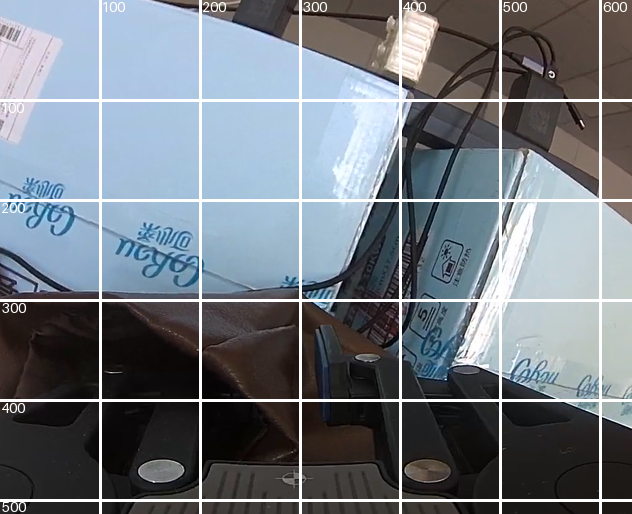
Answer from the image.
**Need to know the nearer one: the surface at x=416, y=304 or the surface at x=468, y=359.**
surface at x=468, y=359

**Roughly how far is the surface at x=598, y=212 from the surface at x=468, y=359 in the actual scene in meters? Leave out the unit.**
0.141

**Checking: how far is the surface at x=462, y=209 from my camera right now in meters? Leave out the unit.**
0.291

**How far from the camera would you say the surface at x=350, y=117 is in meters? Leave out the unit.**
0.240

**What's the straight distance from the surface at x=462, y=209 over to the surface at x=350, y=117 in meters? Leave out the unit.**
0.104

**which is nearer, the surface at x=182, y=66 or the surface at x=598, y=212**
surface at x=182, y=66

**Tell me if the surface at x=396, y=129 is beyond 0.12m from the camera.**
Yes

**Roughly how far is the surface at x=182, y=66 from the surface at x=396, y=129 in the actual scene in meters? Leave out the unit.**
0.126

